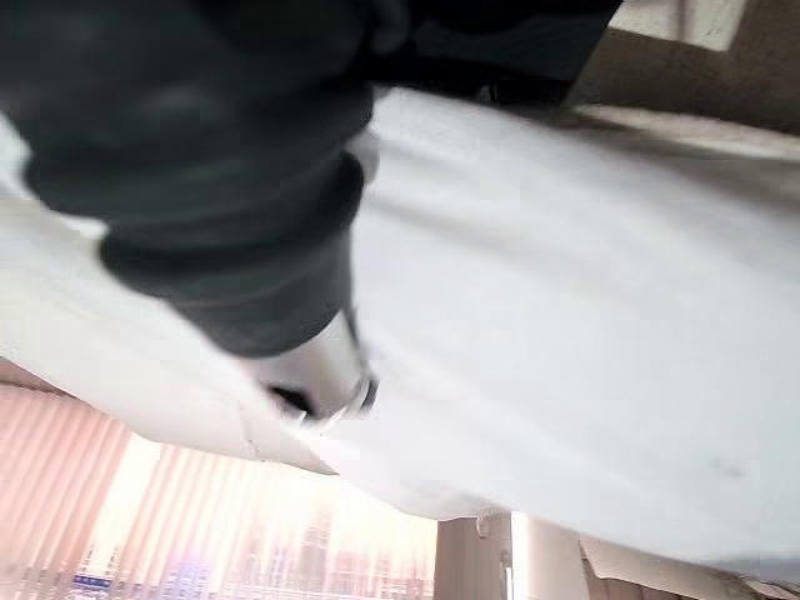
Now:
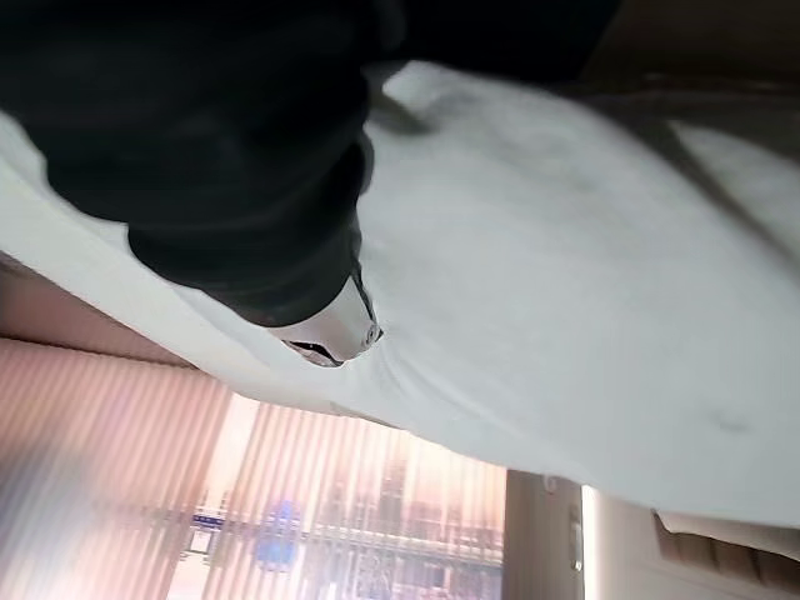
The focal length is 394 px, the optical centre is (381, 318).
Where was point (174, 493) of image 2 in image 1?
[51, 549]
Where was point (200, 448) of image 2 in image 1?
[87, 495]
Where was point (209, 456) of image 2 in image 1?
[98, 506]
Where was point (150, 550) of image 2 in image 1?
out of view
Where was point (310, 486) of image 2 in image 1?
[222, 539]
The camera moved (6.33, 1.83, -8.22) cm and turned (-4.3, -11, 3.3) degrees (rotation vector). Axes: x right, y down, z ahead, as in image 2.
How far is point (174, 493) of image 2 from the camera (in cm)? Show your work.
In image 1: (51, 549)
Lens distortion: small
Without the rotation = (51, 549) rotated by (4.3, 11, -3.3) degrees = (183, 500)
Shift in x = 183 − 174 = 9 px, too small to triangulate
Depth ≈ 190.3 cm
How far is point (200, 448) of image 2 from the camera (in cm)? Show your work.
In image 1: (87, 495)
Lens distortion: small
Without the rotation = (87, 495) rotated by (4.3, 11, -3.3) degrees = (205, 456)
Shift in y = 456 − 448 = 8 px, too small to triangulate
Depth ≈ 198.2 cm
